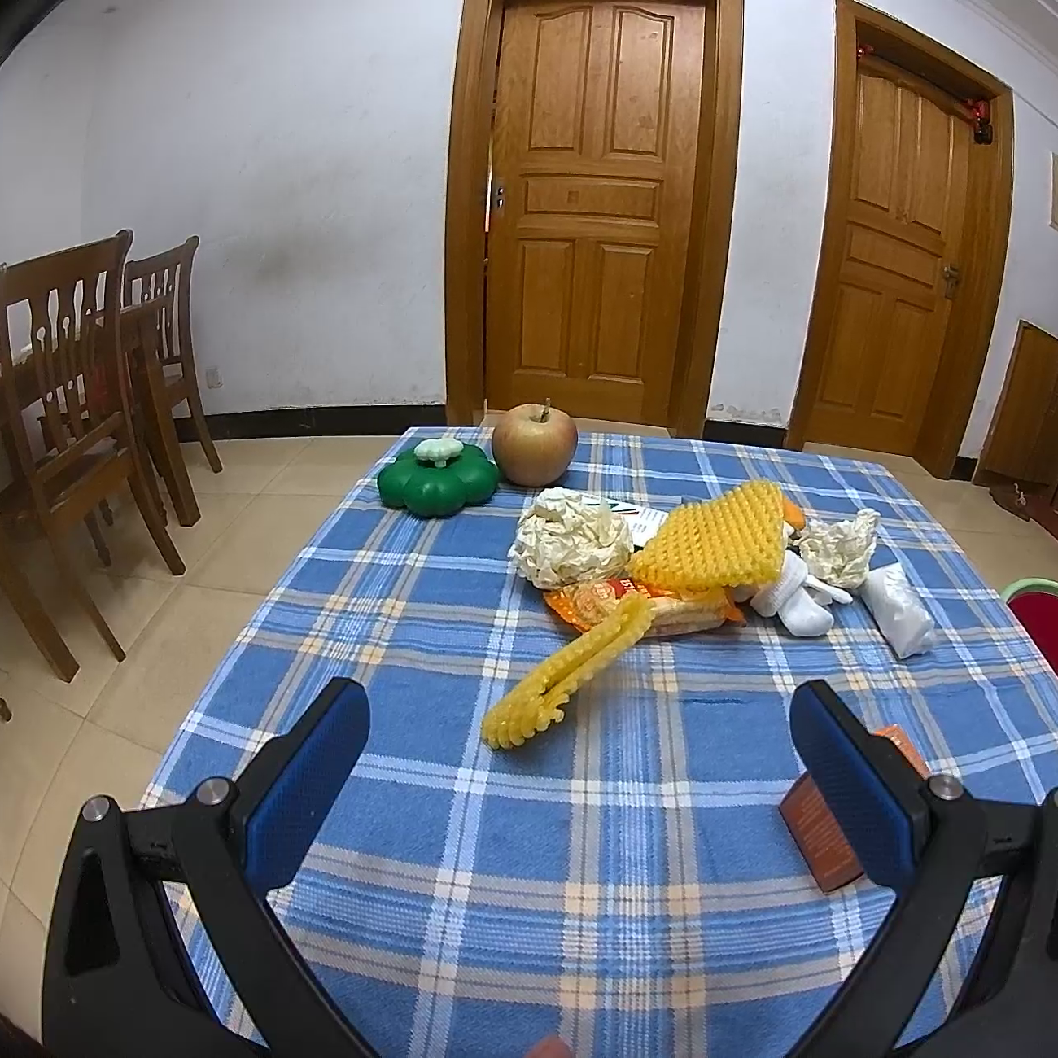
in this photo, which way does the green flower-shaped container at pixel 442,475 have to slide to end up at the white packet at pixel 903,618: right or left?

right

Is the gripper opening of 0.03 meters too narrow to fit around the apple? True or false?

true

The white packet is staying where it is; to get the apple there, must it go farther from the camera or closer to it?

closer

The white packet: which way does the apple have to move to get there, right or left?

right

